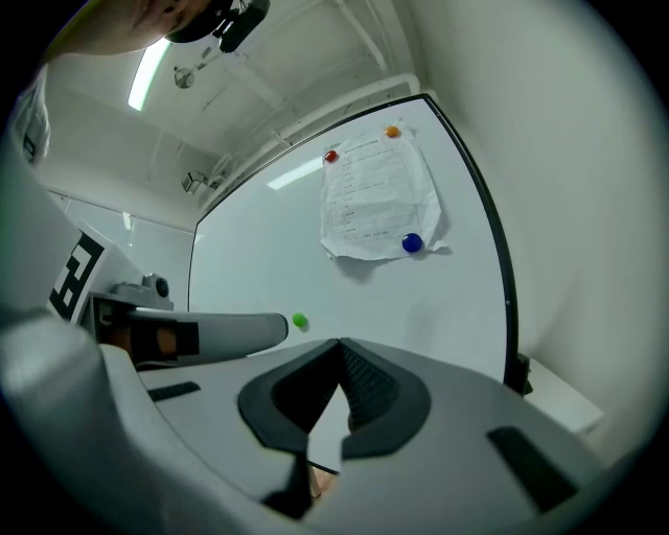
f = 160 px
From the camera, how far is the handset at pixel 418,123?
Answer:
No handset visible
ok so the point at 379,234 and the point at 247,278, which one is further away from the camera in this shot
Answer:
The point at 247,278
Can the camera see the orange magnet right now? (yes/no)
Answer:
Yes
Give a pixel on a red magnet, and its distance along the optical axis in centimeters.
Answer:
330,156, 32.0 centimeters
